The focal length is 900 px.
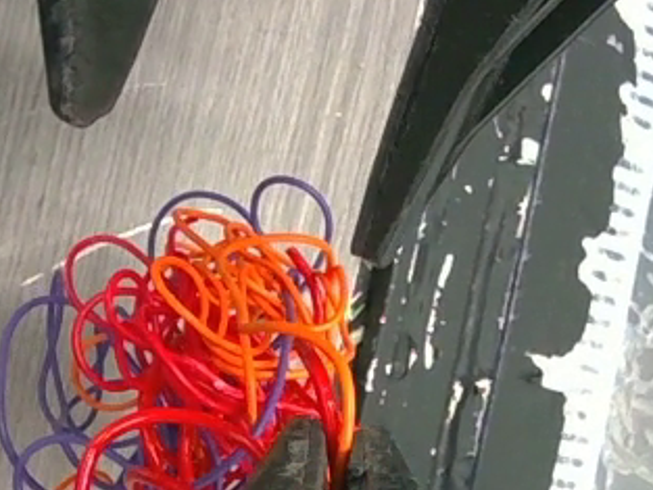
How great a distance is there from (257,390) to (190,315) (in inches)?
0.89

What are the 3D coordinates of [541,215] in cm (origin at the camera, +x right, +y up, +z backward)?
(9.8, 1.3, -41.1)

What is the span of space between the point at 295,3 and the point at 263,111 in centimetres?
4.6

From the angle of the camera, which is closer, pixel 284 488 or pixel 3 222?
pixel 284 488

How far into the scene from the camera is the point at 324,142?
37.5cm

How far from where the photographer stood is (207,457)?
0.576 feet

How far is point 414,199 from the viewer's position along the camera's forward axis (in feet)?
0.476

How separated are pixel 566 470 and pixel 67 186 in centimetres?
25.3

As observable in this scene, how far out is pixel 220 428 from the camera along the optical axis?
0.562 ft

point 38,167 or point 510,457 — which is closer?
point 38,167

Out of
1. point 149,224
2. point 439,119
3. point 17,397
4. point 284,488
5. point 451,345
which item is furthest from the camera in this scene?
point 451,345

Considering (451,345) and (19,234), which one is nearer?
(19,234)

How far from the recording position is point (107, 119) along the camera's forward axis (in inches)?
13.43

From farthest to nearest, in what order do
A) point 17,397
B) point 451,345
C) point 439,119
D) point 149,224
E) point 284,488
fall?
1. point 451,345
2. point 149,224
3. point 17,397
4. point 439,119
5. point 284,488

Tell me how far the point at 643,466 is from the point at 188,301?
314 millimetres

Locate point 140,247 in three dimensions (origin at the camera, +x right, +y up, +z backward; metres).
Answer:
(-0.070, -0.001, -0.342)

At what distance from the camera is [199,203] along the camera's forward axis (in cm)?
35.2

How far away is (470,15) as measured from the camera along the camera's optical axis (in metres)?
0.122

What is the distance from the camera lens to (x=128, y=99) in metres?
0.344

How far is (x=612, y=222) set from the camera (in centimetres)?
42.5

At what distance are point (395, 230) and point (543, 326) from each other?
27.6cm

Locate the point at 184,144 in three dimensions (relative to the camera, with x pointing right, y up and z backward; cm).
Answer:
(-5.4, 3.8, -35.2)

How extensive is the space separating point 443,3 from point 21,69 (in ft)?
0.800
